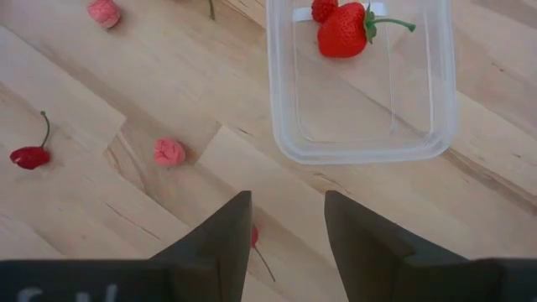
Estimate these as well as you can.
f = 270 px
Operator: If a robot misplaced the red toy strawberry at pixel [347, 30] onto the stem at pixel [44, 113]'s location, which direction in the image fixes it, right or left?
[A] left [B] right
Robot: [B]
Operator: Would light from a torch held at the stem at pixel [44, 113] have to travel right or left across the picture to reach the red toy strawberry at pixel [347, 30]?
[A] right [B] left
Robot: [A]
